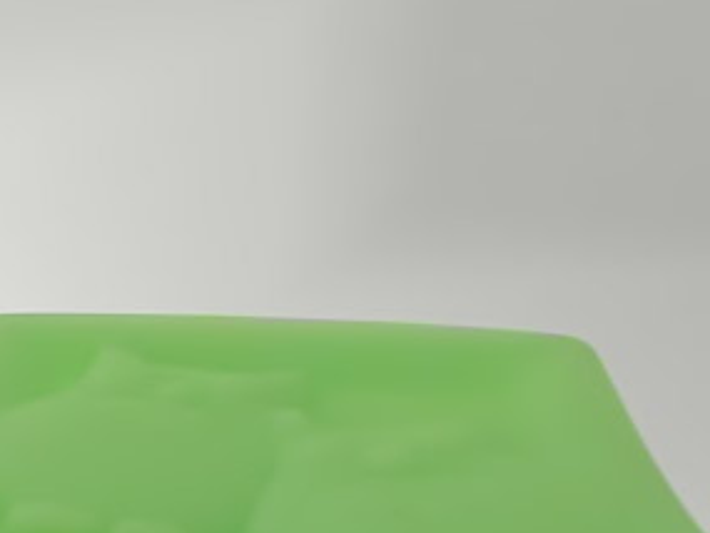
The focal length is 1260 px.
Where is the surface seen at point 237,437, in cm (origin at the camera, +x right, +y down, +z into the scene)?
(-0.8, 1.2, 8.5)

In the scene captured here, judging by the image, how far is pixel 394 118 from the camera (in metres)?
0.18

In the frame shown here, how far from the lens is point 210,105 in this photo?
0.18 meters

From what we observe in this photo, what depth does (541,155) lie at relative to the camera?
182mm

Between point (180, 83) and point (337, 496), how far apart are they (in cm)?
10.8

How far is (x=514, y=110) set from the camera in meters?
0.18

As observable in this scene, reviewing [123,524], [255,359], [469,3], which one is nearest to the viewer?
[123,524]

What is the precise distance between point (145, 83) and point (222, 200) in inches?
0.78

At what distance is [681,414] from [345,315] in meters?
0.05

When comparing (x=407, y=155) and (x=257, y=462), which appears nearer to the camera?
(x=257, y=462)

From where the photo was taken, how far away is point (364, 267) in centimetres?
18.5

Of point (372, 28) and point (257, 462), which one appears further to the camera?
point (372, 28)

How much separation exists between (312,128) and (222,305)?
2.9cm

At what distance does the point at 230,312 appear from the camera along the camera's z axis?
186 mm

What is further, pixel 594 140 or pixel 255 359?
pixel 594 140

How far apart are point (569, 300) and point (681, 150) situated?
1.04 inches

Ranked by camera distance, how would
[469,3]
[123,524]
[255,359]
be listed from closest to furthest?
[123,524] < [255,359] < [469,3]

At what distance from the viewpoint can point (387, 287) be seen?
0.19m

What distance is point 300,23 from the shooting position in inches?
6.93

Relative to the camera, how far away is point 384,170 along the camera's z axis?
182 mm

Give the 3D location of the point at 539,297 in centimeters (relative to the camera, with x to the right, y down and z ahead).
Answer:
(2.7, 0.5, 18.7)

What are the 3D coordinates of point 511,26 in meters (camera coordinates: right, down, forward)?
(0.021, -0.033, 0.177)
